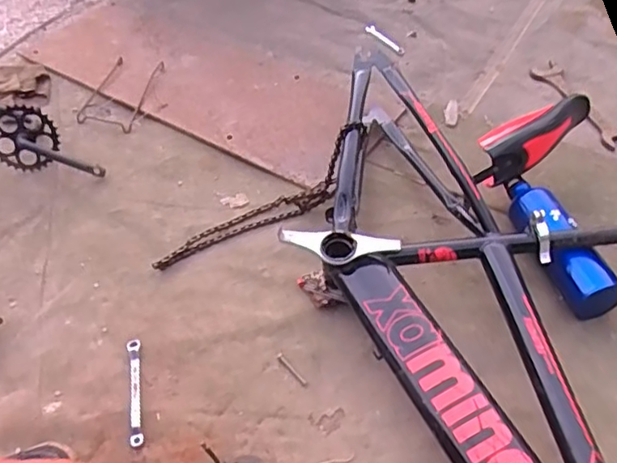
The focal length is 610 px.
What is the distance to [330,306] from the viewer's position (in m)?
0.81

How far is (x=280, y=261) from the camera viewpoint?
875 mm

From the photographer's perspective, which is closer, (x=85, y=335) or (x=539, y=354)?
(x=539, y=354)

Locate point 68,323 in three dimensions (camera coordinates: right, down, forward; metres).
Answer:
(-0.323, 0.124, 0.826)

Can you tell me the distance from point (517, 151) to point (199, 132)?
514 millimetres

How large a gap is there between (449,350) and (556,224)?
0.25m

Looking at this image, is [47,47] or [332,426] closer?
[332,426]

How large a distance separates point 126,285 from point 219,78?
431 millimetres

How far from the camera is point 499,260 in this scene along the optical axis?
757 millimetres

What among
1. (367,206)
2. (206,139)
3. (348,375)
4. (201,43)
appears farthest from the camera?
(201,43)

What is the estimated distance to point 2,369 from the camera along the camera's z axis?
2.554 feet

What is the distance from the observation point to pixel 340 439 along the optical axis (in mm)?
707

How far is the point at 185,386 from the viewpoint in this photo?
0.76 m

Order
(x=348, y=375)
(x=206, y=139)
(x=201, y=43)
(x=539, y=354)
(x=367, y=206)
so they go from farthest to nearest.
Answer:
1. (x=201, y=43)
2. (x=206, y=139)
3. (x=367, y=206)
4. (x=348, y=375)
5. (x=539, y=354)

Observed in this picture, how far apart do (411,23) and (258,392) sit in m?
0.80

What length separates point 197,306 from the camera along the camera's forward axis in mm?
829

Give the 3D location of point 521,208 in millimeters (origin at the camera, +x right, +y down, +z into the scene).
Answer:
(287, -31, 826)

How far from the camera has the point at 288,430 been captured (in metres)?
0.71

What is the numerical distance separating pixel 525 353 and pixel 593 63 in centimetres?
65.6

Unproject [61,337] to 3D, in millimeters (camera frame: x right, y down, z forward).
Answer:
(-325, 141, 809)

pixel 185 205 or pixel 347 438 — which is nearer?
pixel 347 438

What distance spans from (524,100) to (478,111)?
0.09 meters

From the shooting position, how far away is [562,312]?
2.599ft
